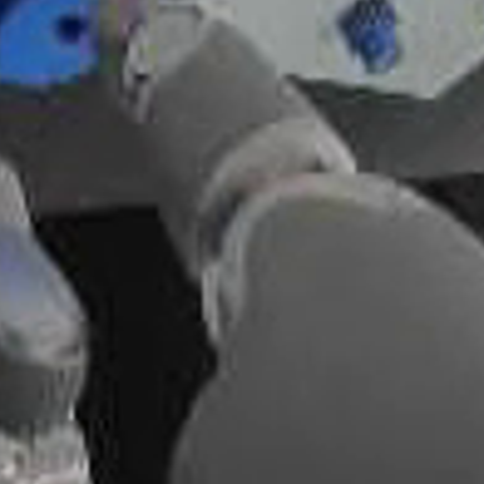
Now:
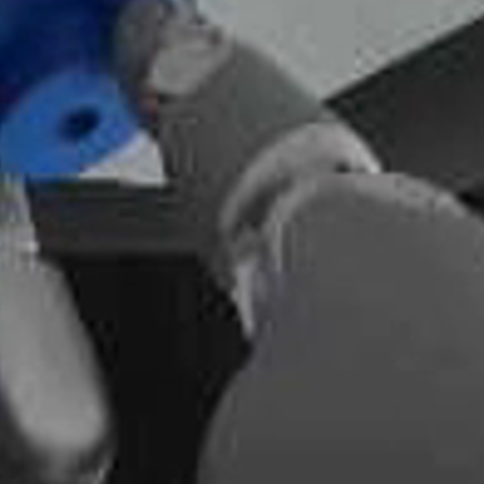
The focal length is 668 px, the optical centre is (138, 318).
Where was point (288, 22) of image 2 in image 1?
out of view
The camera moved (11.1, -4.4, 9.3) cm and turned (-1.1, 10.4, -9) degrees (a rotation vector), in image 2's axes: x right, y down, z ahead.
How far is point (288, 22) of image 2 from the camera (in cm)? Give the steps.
Same point in image 1: out of view, so can't triangulate
Estimated depth ≈ 18.0 cm
